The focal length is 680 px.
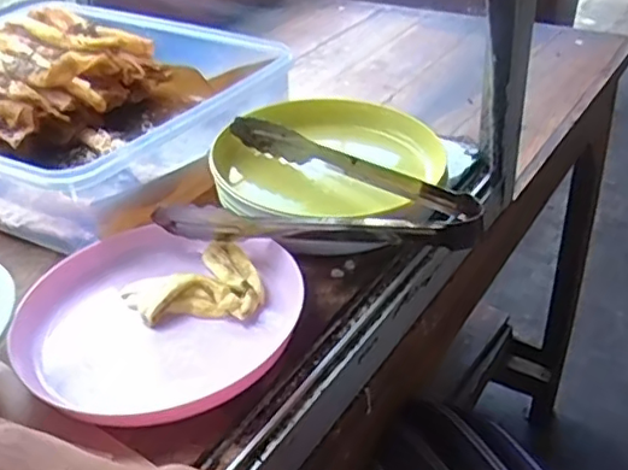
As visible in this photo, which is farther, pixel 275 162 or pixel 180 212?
pixel 275 162

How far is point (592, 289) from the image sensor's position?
1694 millimetres

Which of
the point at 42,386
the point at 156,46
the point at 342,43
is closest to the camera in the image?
the point at 42,386

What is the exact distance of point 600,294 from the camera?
1.67 m

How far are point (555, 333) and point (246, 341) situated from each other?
953 mm

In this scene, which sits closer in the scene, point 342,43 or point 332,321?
point 332,321

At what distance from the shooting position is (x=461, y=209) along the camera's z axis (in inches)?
17.83

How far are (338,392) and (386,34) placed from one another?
74.2 centimetres

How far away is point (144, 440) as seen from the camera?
1.212 feet

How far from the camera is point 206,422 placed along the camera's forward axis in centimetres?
37.6

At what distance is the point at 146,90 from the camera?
0.73m

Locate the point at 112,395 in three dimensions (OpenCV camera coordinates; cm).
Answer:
(-11.7, 9.3, 39.7)

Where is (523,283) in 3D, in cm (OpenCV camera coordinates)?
(53.9, 12.5, 175.4)

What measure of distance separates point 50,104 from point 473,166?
1.287 ft

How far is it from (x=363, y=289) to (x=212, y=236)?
11.5cm

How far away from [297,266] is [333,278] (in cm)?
3.4

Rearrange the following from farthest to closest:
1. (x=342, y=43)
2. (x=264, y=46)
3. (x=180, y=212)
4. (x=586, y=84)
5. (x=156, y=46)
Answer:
(x=342, y=43)
(x=586, y=84)
(x=156, y=46)
(x=264, y=46)
(x=180, y=212)

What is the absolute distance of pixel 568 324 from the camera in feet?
4.01

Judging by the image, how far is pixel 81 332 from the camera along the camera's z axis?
0.45 meters

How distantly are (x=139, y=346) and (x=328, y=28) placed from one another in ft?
2.56

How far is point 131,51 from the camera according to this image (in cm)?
72.5

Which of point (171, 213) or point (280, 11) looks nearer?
point (171, 213)

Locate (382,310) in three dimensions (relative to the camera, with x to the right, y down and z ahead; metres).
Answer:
(0.046, 0.051, 0.459)
